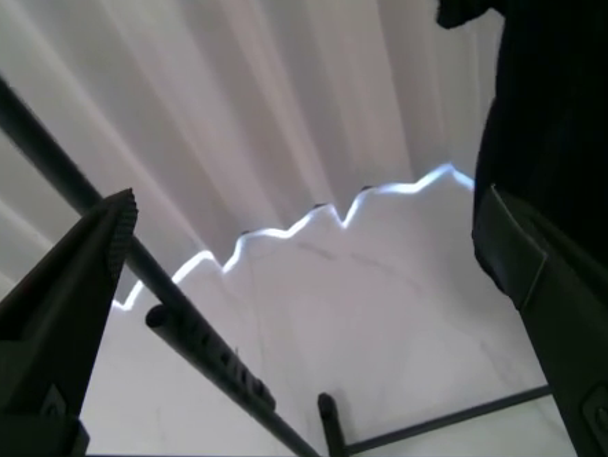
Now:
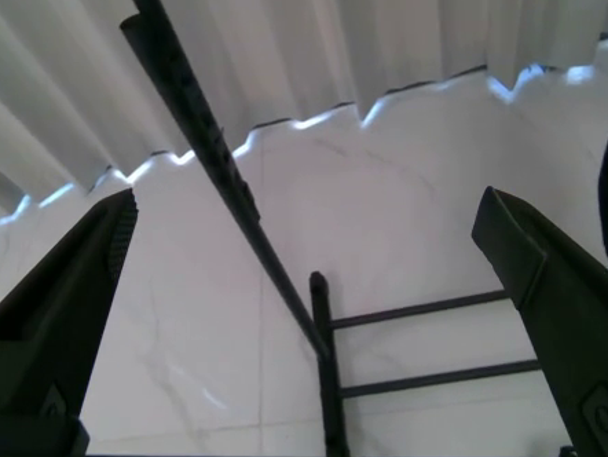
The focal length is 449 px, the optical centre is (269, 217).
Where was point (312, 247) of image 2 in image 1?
[316, 360]
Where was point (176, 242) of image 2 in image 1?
[177, 367]
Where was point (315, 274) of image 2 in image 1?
[322, 396]
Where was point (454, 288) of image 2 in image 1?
[457, 393]
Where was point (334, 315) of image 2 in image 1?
[348, 440]
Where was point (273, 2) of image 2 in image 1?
[246, 137]
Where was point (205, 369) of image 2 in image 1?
out of view
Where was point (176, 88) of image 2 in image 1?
[194, 348]
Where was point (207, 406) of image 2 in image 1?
out of view
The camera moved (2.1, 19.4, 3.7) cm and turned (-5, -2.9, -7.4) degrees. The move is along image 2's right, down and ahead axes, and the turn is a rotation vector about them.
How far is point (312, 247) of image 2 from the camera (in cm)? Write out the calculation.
Match in image 1: (316, 360)
Lens distortion: small
With the camera's turn undone = (316, 360) rotated by (5, 2.9, 7.4) degrees = (322, 325)
Disparity in y = 325 - 247 = 78 px
Pixels from centre = 325 - 217 = 108 px
Depth = (focal length * move down - pixels from centre * move ahead) / disparity = (449 * 19.4 - 108 * 3.7) / 78 = (8710.6 - 399.6) / 78 = 8311 / 78 = 106.6 cm
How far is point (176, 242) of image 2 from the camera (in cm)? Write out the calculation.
Match in image 1: (177, 367)
Lens distortion: small
With the camera's turn undone = (177, 367) rotated by (5, 2.9, 7.4) degrees = (187, 312)
Disparity in y = 312 - 242 = 70 px
Pixels from centre = 312 - 217 = 95 px
Depth = (focal length * move down - pixels from centre * move ahead) / disparity = (449 * 19.4 - 95 * 3.7) / 70 = (8710.6 - 351.5) / 70 = 8359.1 / 70 = 119.4 cm
